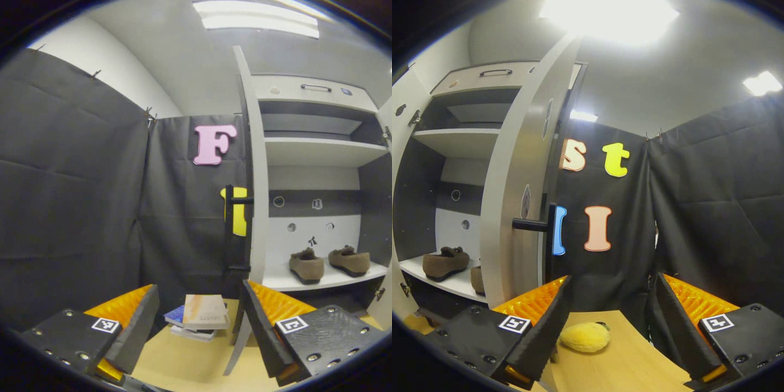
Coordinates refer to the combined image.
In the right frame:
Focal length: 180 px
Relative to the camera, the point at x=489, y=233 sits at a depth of 4 inches.
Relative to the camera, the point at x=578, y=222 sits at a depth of 42 inches.
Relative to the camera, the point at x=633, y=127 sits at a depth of 51 inches.
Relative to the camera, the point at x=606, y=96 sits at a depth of 54 inches.
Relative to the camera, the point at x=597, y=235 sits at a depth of 43 inches.
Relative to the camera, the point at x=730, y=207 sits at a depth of 23 inches.
